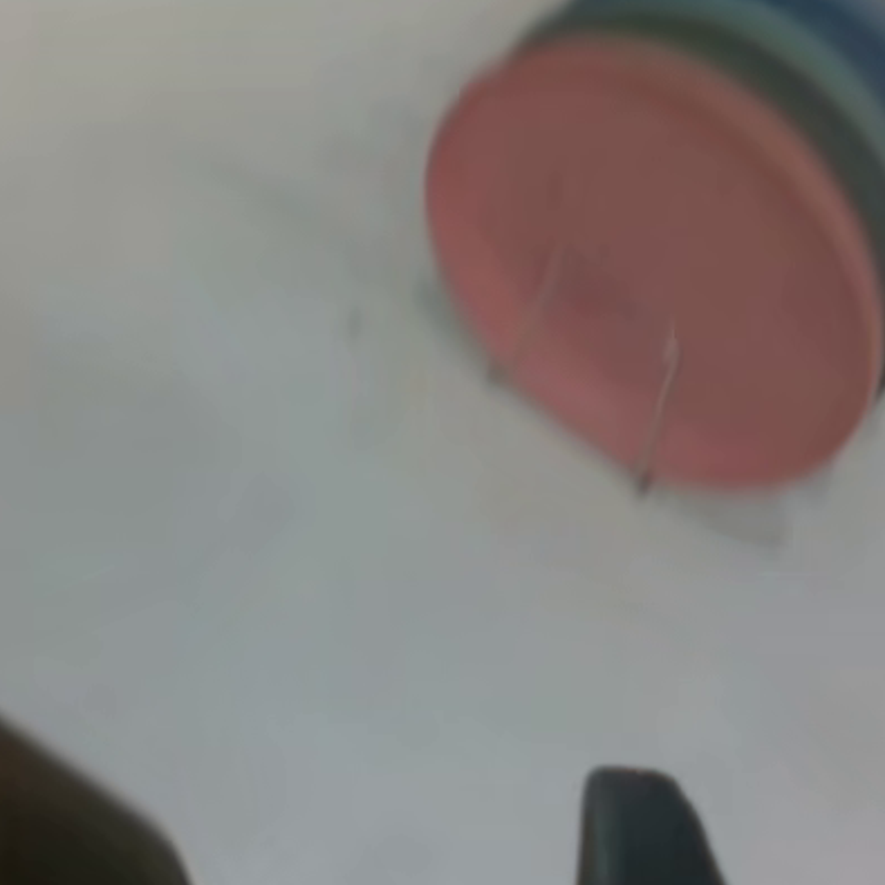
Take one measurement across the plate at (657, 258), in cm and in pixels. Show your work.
Physical size ≈ 18.8 cm
Opposite edges: (455, 108), (864, 411)
Size in pixels = √((864 - 455)² + (411 - 108)²) = 509 px
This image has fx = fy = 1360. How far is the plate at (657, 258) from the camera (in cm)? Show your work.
Distance from the camera = focal length · physical size / size in pixels = 1360 · 18.8 / 509 = 50.2 cm
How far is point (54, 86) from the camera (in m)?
0.698
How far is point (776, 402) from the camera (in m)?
0.528
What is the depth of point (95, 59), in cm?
70.6
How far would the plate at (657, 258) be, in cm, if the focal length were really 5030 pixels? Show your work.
Distance from the camera = focal length · physical size / size in pixels = 5030 · 18.8 / 509 = 185.8 cm
